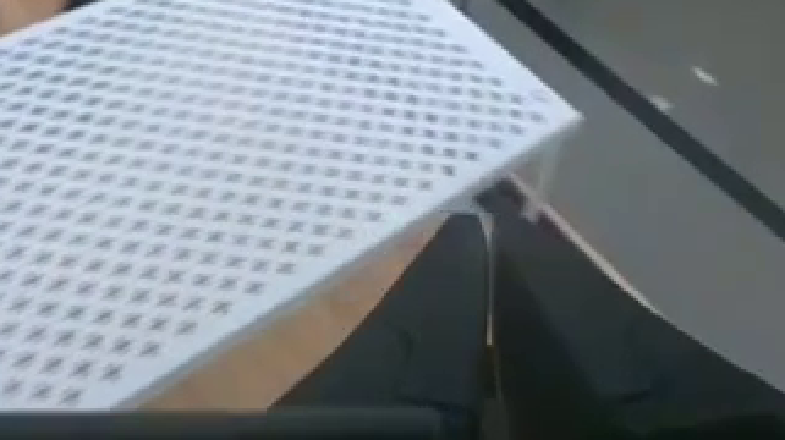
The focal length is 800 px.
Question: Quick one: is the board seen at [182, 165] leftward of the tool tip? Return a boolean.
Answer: true

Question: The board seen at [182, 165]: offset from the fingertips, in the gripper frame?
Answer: 12.0 centimeters to the left, 9.9 centimeters down, 24.3 centimeters forward

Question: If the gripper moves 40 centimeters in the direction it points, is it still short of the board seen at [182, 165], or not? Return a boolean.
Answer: false

